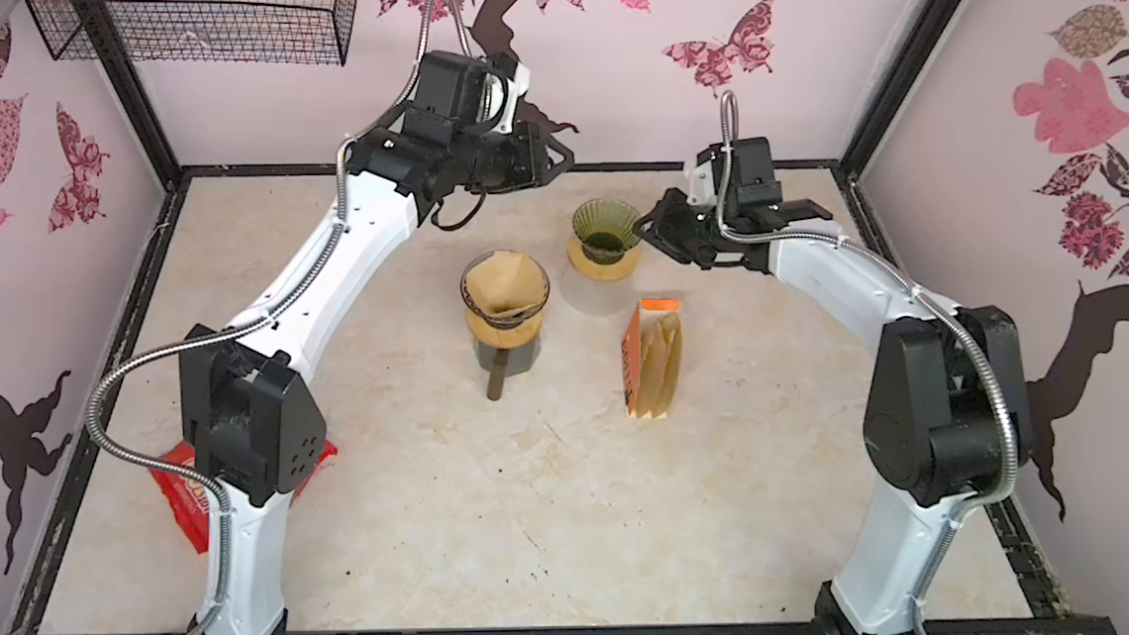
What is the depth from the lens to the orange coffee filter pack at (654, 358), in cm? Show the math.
Opposite edges: (654, 297), (654, 420)
True size: about 16.1 cm
Apparent size = 420 - 297 = 123 px
Focal length: about 720 px
Distance from the camera = focal length * true size / apparent size = 720 * 16.1 / 123 = 94.2 cm
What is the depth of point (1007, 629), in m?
0.792
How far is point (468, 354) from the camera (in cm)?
99.8
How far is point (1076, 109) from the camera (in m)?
0.819
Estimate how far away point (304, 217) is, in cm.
117.7
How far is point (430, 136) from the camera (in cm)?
65.9
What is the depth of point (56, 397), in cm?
94.7
